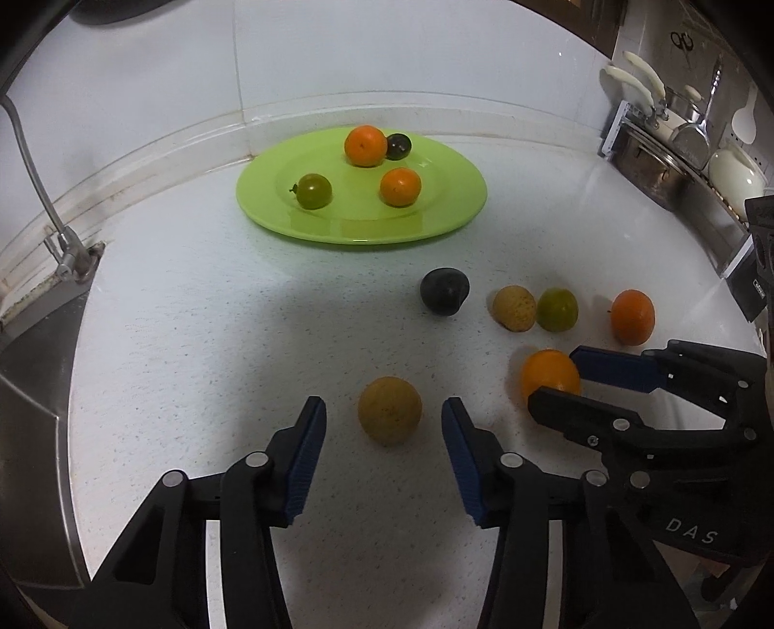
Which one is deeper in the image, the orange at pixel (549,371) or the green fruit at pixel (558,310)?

the green fruit

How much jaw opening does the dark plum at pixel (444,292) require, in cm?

~2.6cm

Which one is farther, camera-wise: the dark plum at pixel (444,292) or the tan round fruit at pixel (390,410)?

the dark plum

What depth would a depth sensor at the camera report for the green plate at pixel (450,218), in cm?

~19.6cm

